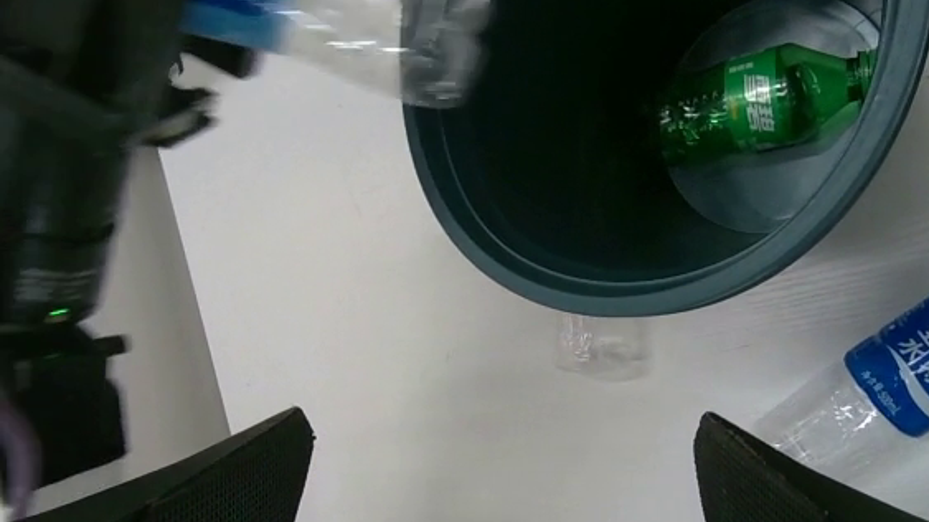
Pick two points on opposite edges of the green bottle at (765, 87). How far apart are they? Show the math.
Real size ~ 6.0 cm
Endpoints: (758, 53), (778, 147)
Size in the image = sqrt((778 - 758)**2 + (147 - 53)**2) = 96 px
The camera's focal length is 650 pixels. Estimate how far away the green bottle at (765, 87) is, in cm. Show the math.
Distance from the camera = focal length * real size / size in the image = 650 * 6.0 / 96 = 40.6 cm
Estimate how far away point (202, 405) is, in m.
0.973
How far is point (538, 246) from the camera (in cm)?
32.5
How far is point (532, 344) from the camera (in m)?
0.607
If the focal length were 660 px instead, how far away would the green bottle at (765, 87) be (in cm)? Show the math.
Distance from the camera = focal length * real size / size in the image = 660 * 6.0 / 96 = 41.2 cm
